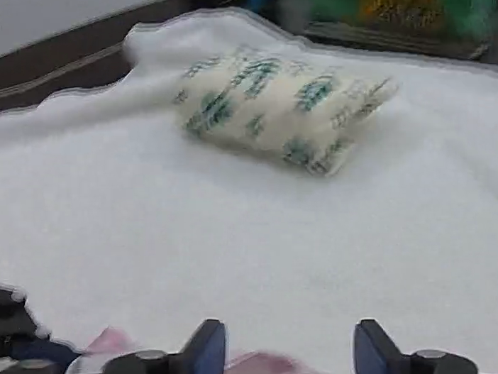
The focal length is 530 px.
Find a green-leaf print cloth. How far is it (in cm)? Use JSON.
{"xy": [294, 111], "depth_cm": 39.4}
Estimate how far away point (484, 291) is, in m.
0.302
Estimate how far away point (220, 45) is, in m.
0.593
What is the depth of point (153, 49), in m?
0.555
